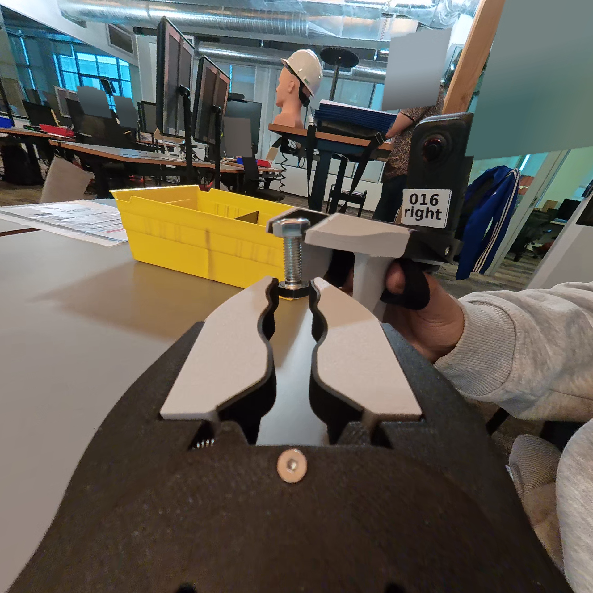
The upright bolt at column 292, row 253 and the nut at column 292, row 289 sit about 1.9 centimetres from each other.
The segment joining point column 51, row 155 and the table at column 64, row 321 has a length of 482.5 centimetres.
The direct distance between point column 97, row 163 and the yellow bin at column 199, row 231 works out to 242.3 centimetres.
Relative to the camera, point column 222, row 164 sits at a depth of 330.2 centimetres.
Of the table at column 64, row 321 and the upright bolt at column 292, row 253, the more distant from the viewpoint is the table.
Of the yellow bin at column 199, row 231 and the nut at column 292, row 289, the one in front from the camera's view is the nut.
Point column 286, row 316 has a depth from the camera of 33.1 centimetres.
